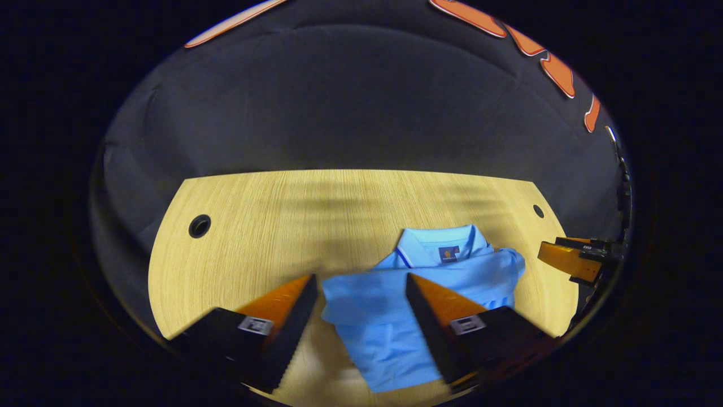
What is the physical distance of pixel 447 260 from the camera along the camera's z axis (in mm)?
266

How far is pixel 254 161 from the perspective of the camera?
319mm

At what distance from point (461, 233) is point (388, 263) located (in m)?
0.158

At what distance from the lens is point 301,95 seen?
0.215 m

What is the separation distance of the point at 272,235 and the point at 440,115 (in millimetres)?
371

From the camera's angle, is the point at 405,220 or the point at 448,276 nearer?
the point at 448,276

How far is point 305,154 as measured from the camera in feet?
1.084

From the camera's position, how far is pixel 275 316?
0.254 feet

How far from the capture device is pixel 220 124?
21.5 cm

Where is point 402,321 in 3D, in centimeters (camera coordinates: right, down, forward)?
(5.4, 17.0, 19.1)

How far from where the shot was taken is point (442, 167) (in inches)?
15.66

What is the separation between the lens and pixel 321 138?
11.95 inches

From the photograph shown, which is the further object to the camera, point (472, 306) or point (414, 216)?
point (414, 216)

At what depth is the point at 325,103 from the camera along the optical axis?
235 millimetres

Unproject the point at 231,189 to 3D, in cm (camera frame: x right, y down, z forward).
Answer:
(-29.4, -5.0, 33.1)

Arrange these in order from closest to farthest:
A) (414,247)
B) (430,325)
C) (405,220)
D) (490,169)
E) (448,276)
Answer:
(430,325), (448,276), (414,247), (405,220), (490,169)

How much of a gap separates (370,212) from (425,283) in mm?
212

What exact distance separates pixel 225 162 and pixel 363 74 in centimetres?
33.1

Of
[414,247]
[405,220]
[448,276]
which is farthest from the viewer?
[405,220]

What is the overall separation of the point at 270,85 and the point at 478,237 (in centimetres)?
46.4

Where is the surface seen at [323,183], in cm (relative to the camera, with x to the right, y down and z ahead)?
(-7.9, -5.8, 36.4)

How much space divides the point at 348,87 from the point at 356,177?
215mm

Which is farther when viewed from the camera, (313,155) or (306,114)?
(313,155)
